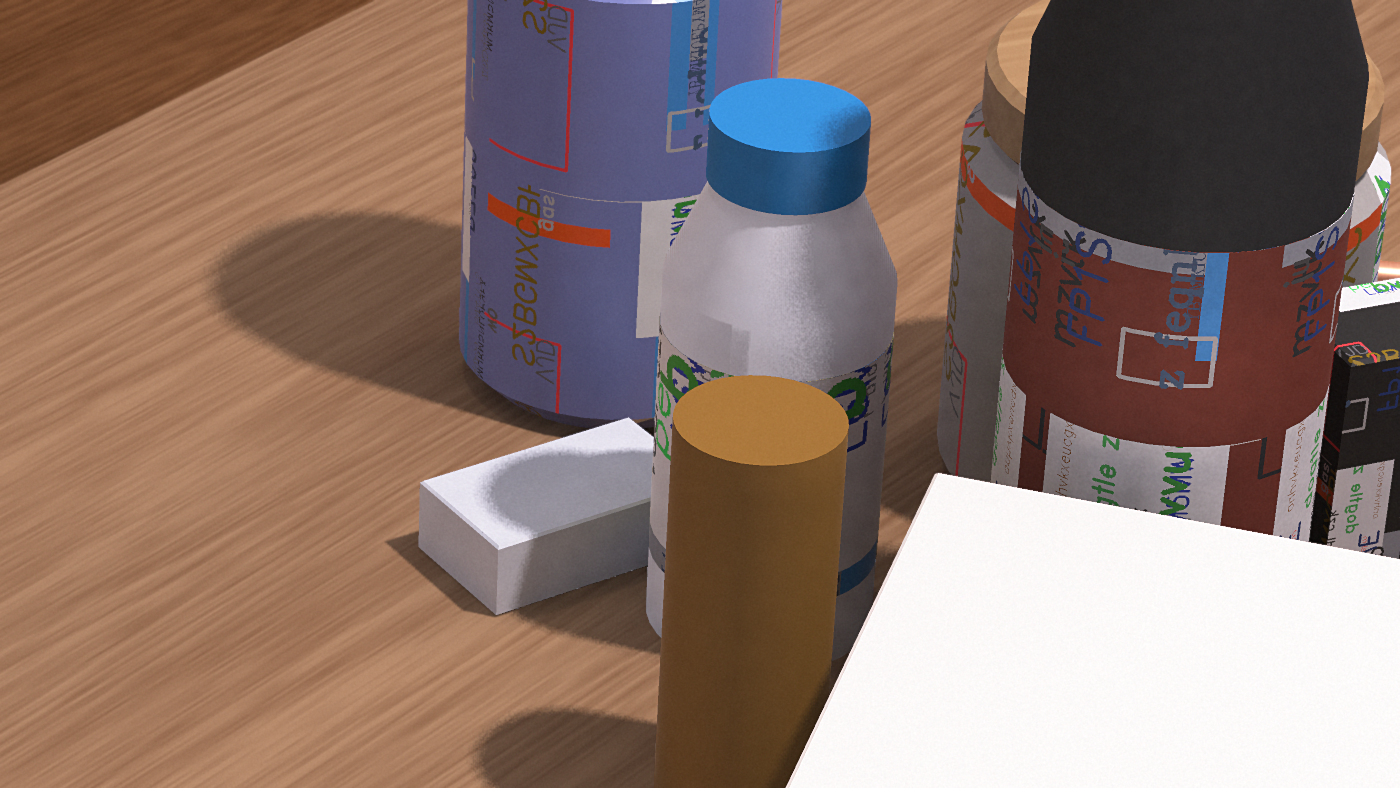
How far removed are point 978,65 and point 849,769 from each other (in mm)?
408

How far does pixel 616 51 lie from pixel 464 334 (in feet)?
0.286

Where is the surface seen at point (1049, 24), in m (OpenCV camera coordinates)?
(0.061, -0.065, 0.847)

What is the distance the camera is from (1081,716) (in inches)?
31.19

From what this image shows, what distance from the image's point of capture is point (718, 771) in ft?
2.865

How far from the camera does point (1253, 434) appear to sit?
0.862 m

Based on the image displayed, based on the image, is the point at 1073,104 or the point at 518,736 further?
the point at 518,736

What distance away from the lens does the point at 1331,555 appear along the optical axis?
83.9 cm

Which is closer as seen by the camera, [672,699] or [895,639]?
[895,639]

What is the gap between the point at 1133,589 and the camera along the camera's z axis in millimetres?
827

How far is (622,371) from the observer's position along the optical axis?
988 mm

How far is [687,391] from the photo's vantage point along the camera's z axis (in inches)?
35.56

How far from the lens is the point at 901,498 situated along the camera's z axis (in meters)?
0.984

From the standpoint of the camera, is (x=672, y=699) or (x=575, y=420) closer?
(x=672, y=699)

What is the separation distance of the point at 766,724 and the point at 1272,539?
98mm

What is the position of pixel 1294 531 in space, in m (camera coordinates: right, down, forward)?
(0.109, 0.025, 0.884)

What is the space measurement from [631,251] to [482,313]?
41 mm
